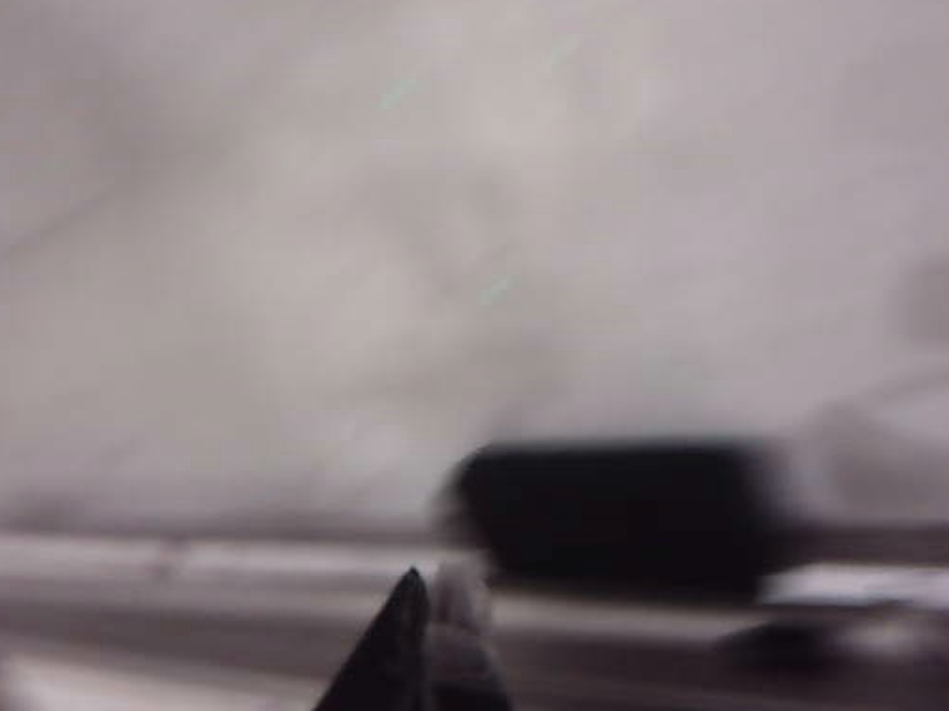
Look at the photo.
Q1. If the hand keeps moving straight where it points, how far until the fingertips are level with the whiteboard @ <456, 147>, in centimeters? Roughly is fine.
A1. About 22 cm

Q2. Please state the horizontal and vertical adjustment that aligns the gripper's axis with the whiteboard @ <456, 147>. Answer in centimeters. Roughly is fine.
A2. 1 cm left / 4 cm down

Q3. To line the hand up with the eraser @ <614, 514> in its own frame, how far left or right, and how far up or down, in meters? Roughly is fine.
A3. 0.05 m right / 0.20 m down

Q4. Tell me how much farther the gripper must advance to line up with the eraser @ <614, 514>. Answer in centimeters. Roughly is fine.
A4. About 19 cm

